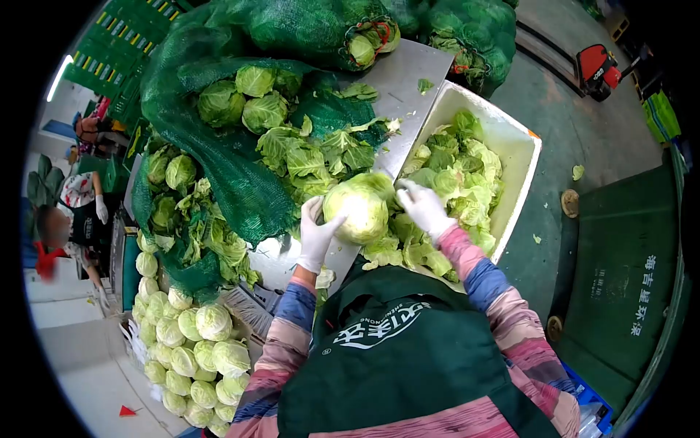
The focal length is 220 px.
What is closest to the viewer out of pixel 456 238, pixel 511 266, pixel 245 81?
pixel 456 238

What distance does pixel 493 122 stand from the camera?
0.684 meters

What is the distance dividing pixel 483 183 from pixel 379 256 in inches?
17.87

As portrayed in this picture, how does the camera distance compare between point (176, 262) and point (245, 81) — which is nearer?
point (245, 81)

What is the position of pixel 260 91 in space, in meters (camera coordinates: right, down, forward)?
(-0.267, -0.354, 0.484)

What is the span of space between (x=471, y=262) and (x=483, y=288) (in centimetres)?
5.3

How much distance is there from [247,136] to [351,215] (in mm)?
484

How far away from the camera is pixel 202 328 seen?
50.2 cm

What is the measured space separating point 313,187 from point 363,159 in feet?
0.469

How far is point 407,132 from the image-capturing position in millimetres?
567

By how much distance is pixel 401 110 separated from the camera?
0.571m

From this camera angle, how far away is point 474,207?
657 mm

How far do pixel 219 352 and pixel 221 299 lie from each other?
177mm

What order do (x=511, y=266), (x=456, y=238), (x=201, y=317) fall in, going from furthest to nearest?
(x=511, y=266) > (x=201, y=317) > (x=456, y=238)

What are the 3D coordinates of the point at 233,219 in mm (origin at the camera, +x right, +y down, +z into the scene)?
(-306, -8, 484)

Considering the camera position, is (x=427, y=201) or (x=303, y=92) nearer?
(x=427, y=201)

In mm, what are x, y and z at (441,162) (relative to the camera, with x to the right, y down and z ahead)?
(253, -188, 643)

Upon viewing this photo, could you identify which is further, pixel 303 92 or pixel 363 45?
pixel 303 92

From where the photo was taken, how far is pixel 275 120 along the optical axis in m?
0.525

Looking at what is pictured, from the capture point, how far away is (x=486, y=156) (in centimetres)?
76.2

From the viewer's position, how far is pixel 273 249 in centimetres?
60.4

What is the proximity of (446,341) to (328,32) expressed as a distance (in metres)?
0.645

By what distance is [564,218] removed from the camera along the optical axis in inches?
44.06
